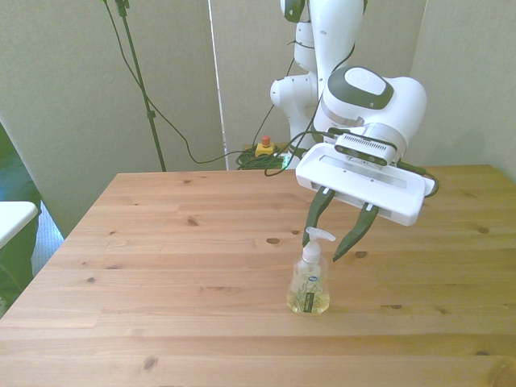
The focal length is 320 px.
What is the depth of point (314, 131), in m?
0.636
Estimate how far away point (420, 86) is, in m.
0.543
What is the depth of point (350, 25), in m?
0.631
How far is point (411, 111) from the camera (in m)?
0.512
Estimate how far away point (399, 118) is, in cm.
50.7
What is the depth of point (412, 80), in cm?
54.6
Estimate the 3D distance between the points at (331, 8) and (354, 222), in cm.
42.7
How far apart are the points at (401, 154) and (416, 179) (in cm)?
5.4
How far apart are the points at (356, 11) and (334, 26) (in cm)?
5.0
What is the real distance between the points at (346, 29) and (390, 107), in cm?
22.6
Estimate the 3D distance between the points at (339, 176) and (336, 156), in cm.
4.1
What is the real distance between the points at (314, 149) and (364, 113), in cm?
10.0
